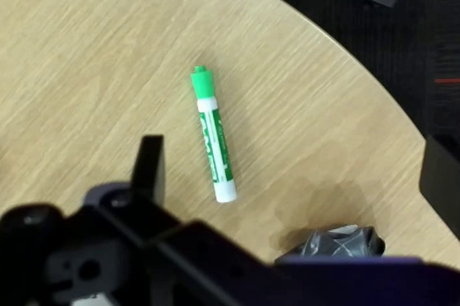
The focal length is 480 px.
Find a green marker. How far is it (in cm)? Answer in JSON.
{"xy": [202, 76], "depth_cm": 39.4}
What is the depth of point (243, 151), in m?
0.422
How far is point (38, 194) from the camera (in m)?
0.437
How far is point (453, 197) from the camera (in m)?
0.139
